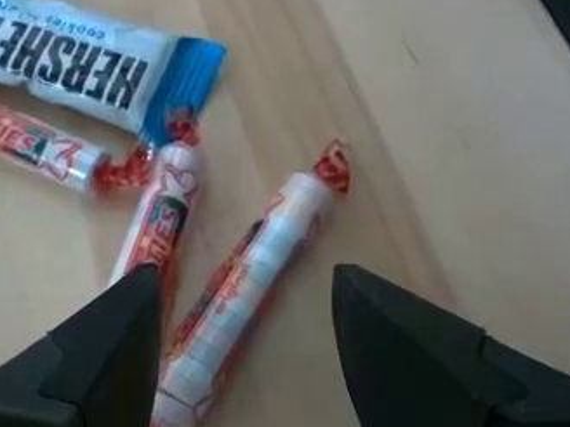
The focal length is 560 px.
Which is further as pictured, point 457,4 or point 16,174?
point 457,4

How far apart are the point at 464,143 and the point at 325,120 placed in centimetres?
3.6

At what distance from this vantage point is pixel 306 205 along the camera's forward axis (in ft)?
0.42

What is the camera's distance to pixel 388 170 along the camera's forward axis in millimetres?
146

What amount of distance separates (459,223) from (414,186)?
14 millimetres

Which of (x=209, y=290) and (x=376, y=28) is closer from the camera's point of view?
(x=209, y=290)

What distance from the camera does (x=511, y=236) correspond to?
14.5cm

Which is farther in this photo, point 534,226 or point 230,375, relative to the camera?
point 534,226

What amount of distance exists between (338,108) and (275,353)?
6.5 cm

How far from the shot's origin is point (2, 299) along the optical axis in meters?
0.12

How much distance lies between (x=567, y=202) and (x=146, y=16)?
0.393 ft

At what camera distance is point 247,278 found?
12.3 cm

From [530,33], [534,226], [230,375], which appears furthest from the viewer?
[530,33]

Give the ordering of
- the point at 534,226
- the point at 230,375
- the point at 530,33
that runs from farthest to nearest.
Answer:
the point at 530,33 → the point at 534,226 → the point at 230,375

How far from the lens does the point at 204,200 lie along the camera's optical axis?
13.5cm

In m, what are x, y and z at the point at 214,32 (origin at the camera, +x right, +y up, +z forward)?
(-0.020, 0.051, 0.154)

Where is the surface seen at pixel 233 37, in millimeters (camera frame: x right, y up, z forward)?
(-14, 49, 154)

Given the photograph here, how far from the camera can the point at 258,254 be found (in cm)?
12.4

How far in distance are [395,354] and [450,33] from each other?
0.371ft

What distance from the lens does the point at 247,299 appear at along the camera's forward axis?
122mm

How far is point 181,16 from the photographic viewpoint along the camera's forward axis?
15.4cm

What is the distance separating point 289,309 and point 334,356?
1.4 cm

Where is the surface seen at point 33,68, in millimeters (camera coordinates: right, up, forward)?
(-61, 35, 128)
